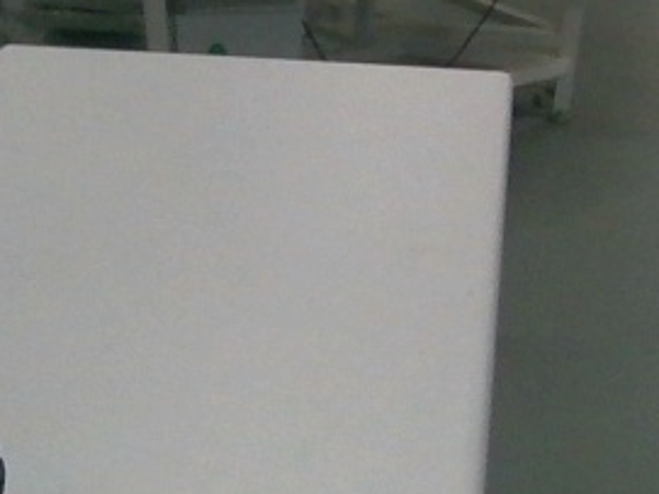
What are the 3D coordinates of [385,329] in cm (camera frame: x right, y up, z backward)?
(3.1, -4.7, -55.4)

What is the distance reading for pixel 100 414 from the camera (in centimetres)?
49.4

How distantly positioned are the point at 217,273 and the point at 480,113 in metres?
0.30

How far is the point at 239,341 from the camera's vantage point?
546 millimetres

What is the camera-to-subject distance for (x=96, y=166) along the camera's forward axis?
2.405ft

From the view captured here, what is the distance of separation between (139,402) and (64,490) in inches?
2.65

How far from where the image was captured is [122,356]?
53.5cm

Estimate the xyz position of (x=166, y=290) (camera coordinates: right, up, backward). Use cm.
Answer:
(-9.8, -2.6, -59.2)

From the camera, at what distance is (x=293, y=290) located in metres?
0.59

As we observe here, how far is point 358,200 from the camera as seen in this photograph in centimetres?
68.6

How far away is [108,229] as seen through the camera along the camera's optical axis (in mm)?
655

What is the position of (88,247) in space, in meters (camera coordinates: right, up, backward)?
(-0.155, 0.000, -0.636)

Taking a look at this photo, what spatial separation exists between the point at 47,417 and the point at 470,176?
35.9 centimetres

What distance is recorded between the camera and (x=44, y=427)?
0.48 meters

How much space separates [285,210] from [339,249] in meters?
0.06

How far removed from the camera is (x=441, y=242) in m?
0.64
